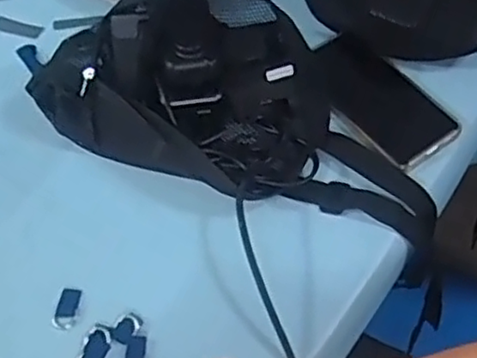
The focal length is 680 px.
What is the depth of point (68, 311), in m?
0.498
